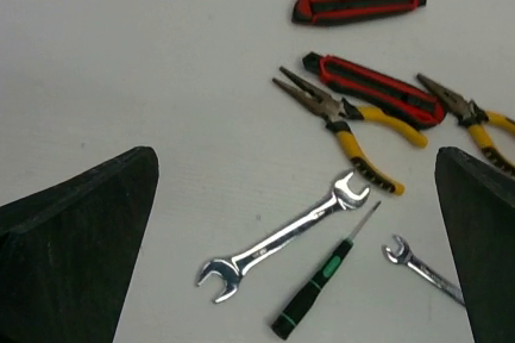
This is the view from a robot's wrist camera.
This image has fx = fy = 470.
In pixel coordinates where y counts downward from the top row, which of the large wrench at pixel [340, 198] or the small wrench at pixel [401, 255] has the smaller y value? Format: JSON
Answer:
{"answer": "the large wrench"}
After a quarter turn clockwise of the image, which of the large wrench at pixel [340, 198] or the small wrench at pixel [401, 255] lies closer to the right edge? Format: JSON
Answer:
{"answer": "the large wrench"}
